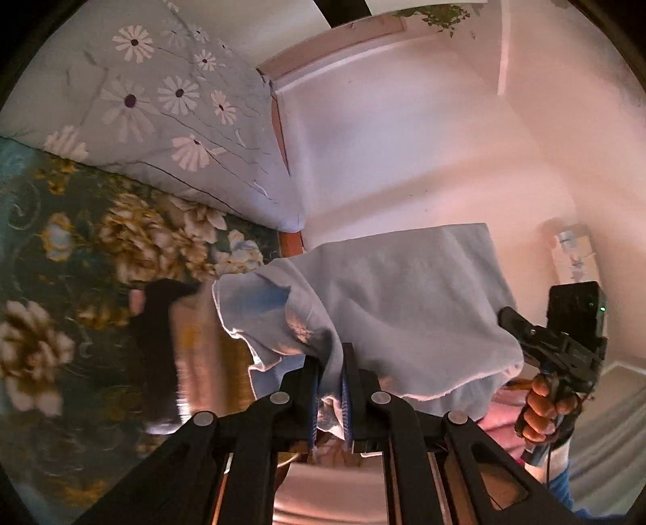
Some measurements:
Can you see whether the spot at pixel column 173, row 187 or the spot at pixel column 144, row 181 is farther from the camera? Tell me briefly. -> It would be the spot at pixel column 173, row 187.
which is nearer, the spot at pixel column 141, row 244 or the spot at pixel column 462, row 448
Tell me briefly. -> Pretty sure it's the spot at pixel column 462, row 448.
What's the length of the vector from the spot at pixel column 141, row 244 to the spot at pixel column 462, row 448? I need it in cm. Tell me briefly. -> Roughly 52.1 centimetres in a straight line.
